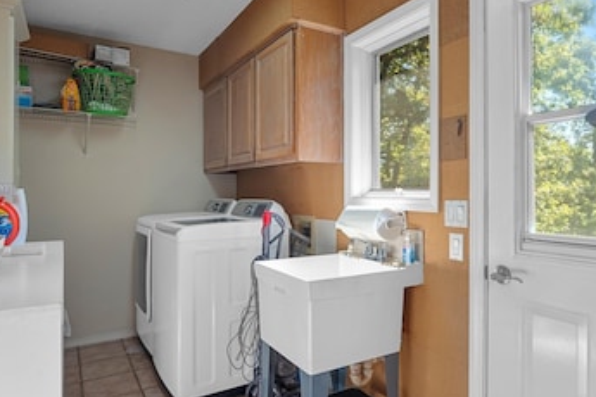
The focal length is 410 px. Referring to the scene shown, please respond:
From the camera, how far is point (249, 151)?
2.81m

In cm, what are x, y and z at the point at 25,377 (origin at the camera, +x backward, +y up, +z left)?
(-92, -39, 58)

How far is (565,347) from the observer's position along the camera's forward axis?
4.32 ft

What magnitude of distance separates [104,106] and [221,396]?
2.20 meters

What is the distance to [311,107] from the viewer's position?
2.27 meters

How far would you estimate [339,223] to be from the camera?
210 centimetres

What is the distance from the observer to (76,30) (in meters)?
3.18

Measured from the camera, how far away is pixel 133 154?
11.4 ft

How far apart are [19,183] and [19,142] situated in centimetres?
30

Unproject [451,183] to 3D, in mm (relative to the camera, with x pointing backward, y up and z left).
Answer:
(-1704, 62, -660)

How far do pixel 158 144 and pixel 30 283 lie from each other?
8.18 feet

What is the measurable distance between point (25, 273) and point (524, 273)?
5.58 ft

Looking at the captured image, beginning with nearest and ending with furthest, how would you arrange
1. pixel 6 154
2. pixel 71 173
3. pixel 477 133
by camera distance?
1. pixel 477 133
2. pixel 6 154
3. pixel 71 173

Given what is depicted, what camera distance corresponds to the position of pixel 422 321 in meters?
1.88

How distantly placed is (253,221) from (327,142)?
679 millimetres

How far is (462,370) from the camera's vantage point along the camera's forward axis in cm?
167

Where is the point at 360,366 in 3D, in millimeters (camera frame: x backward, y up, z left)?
(-2127, -881, -333)

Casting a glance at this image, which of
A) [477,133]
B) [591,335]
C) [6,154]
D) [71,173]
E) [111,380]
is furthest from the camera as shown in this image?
[71,173]

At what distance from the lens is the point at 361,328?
68.7 inches

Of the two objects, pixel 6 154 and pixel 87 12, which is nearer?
pixel 6 154

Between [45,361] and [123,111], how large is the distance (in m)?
2.60

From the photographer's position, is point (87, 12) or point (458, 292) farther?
point (87, 12)

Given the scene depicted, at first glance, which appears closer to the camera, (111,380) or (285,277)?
(285,277)
